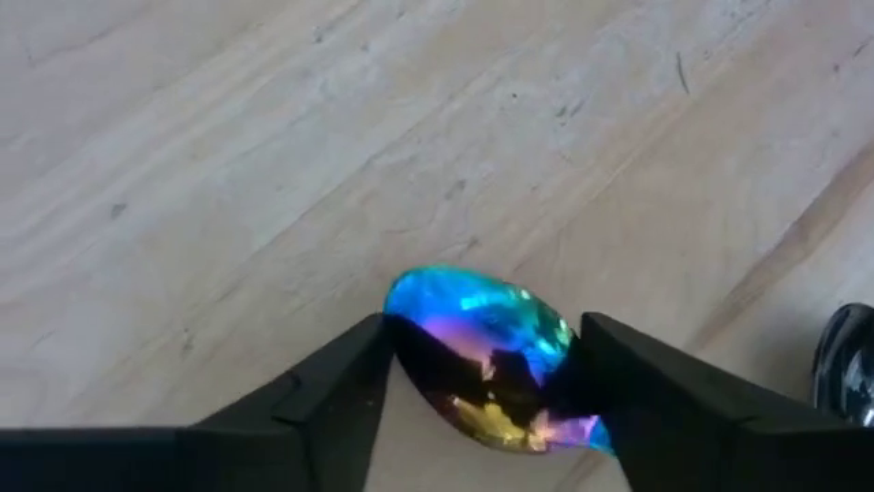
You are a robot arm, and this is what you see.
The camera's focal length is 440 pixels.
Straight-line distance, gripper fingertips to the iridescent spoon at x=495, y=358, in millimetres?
22
